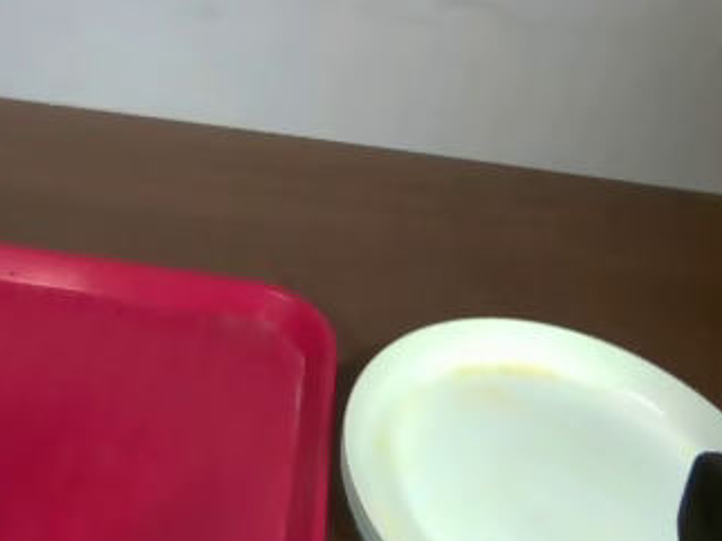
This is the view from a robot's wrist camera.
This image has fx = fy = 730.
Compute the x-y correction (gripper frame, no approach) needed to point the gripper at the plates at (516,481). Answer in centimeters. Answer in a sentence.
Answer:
Go 8.1 cm to the right and 16.6 cm down.
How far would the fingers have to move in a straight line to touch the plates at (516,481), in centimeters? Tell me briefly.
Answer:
approx 25.1 cm
